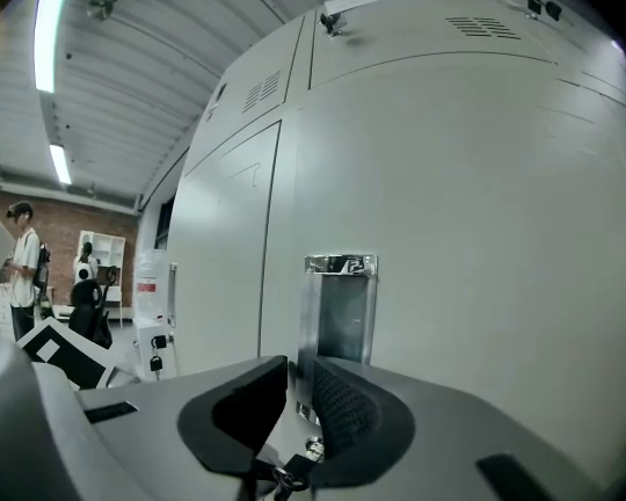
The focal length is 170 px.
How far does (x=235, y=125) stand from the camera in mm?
225

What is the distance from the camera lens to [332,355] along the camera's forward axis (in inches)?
3.96

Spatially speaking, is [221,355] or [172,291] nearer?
[221,355]

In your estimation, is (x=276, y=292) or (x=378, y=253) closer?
(x=378, y=253)

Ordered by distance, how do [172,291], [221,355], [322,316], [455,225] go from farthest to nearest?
[172,291], [221,355], [322,316], [455,225]

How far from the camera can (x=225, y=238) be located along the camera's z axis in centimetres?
18.0

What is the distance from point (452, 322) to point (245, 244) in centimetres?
16.9

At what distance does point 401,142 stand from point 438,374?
0.142 meters

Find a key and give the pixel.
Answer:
[293, 472]

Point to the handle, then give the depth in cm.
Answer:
[341, 307], 10.5 cm

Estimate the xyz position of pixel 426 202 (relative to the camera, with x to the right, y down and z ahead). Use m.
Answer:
(0.065, -0.029, 0.092)

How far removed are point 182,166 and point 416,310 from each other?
10.053ft

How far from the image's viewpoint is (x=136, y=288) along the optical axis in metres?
0.916

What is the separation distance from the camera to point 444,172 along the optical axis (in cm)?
8.9

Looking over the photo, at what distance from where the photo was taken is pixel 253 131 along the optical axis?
195 mm

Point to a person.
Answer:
[27, 267]

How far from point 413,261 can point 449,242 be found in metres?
0.022

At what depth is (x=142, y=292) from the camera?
0.923 metres

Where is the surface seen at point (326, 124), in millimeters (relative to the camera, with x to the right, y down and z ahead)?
(13, -110, 138)

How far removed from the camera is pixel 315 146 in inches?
5.49
